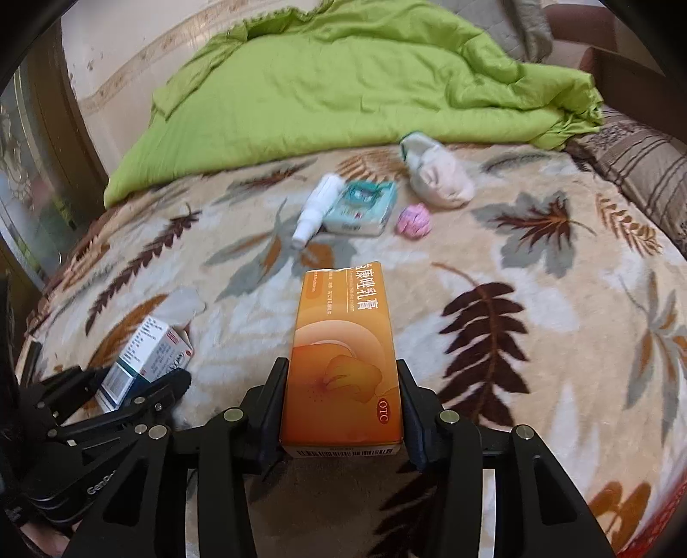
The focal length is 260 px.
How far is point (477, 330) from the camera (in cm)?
14.1
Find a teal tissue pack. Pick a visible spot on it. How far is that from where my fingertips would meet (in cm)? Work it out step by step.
Where the fingertips would meet: at (341, 369), depth ≈ 12.9 cm
Teal tissue pack: at (360, 208), depth ≈ 22.9 cm
Ahead = object depth − fingertip depth = 22.9 − 12.9 = 10.0 cm
Right of the fingertips ≈ 1.8 cm
Down from the fingertips ≈ -11.6 cm
Distance = √(ahead² + right² + down²) = √(10.0² + 1.8² + (-11.6)²) = 15.4 cm
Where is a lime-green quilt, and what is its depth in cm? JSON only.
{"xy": [343, 77], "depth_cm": 39.8}
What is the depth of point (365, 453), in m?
0.088
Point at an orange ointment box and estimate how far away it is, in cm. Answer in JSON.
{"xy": [343, 356], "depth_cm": 10.8}
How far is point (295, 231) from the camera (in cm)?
23.2
